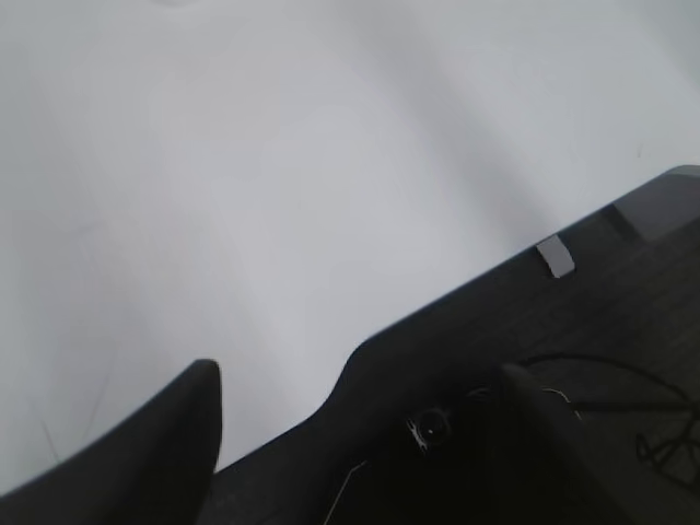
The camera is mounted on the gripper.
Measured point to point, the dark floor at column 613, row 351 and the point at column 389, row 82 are one hundred one centimetres apart.
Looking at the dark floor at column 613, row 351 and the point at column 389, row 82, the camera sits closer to the point at column 389, row 82.
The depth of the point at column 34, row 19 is forty-two centimetres.
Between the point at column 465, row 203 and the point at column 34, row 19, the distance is thirty-seven centimetres.
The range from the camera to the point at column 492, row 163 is forty-three centimetres.
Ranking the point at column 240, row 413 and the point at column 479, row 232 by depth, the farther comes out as the point at column 479, row 232.
